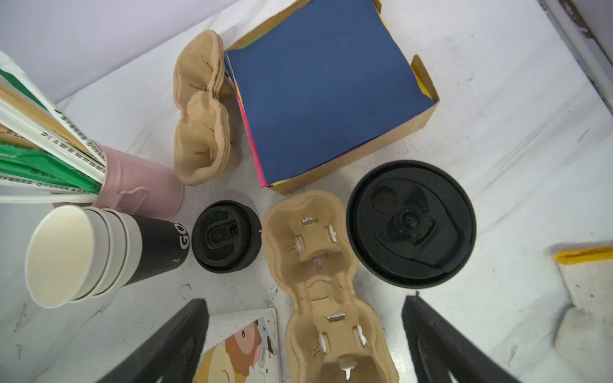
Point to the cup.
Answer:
[411,223]

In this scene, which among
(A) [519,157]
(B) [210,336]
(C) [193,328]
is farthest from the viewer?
(A) [519,157]

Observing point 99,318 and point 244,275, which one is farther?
point 99,318

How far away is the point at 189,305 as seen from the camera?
87mm

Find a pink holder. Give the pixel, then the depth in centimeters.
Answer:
(142, 185), 28.5 centimeters

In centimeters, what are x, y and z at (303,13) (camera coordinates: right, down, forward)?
(0.2, -21.8, 28.9)

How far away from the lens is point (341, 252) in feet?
0.88

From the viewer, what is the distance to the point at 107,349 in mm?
341

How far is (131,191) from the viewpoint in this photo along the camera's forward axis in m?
0.27

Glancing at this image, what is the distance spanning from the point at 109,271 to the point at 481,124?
0.44 m

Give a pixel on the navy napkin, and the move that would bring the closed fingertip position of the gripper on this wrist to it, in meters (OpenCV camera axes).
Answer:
(325, 96), offset (0.027, -0.153, 0.165)

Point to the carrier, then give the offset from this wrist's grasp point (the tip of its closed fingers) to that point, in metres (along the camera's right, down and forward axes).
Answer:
[317,264], offset (0.019, 0.040, 0.176)

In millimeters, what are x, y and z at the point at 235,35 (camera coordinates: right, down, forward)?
(-122, -256, 387)

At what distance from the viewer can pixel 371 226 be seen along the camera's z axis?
0.16 metres

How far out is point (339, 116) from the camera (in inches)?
9.90

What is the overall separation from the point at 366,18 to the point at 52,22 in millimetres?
544

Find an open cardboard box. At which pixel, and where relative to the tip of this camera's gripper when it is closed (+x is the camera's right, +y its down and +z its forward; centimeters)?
[421, 122], offset (14.2, -12.3, 16.2)

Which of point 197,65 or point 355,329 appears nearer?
point 355,329

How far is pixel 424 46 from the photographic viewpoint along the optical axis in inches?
11.52

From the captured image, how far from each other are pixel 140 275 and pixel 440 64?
45.1cm

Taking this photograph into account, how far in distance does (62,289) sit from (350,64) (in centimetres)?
36.9

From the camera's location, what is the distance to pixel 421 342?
82 mm
